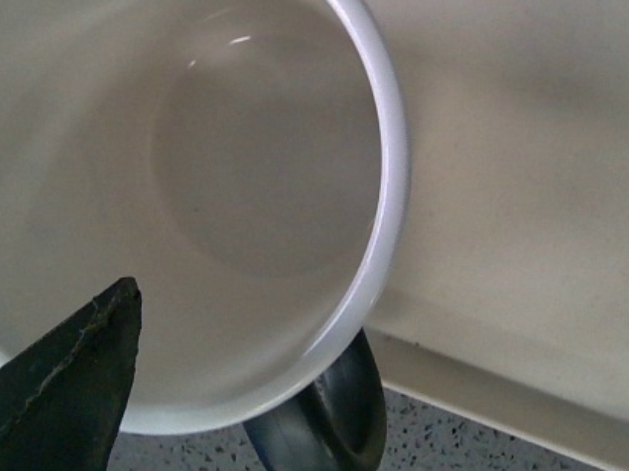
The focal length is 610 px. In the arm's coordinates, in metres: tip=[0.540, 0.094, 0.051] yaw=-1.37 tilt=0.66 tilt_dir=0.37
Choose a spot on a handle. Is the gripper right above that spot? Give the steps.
Handle: pixel (320, 441)
Spot straight below the gripper: (390, 298)
Gap right in the image: about -0.014 m
Gap up in the image: about -0.028 m
Image right, in the arm's axes = (cos(yaw), sin(yaw)) = (cos(-1.37), sin(-1.37)) = (0.199, -0.980)
Image up, in the arm's axes = (-sin(yaw), cos(yaw)) = (0.980, 0.199)
Move = gap right * image right + gap up * image up = -0.014 * (0.199, -0.980) + (-0.028) * (0.980, 0.199) = (-0.030, 0.008) m
Target = tip + move = (0.540, 0.094) + (-0.030, 0.008) = (0.510, 0.102) m
Length of the move = sqrt((-0.030)^2 + 0.008^2) = 0.031 m
Lined up (within 0.02 m)? 0.031 >= 0.02, so no
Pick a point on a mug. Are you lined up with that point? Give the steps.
Mug: pixel (154, 95)
Spot straight below the gripper: (390, 298)
Gap right in the image: about -0.077 m
Gap up in the image: about 0.053 m
Image right, in the arm's axes = (cos(yaw), sin(yaw)) = (cos(-1.37), sin(-1.37)) = (0.199, -0.980)
Image up, in the arm's axes = (-sin(yaw), cos(yaw)) = (0.980, 0.199)
Move = gap right * image right + gap up * image up = -0.077 * (0.199, -0.980) + 0.053 * (0.980, 0.199) = (0.037, 0.086) m
Target = tip + move = (0.540, 0.094) + (0.037, 0.086) = (0.577, 0.180) m
Length of the move = sqrt(0.037^2 + 0.086^2) = 0.094 m
Lined up (within 0.02 m)? 0.094 >= 0.02, so no
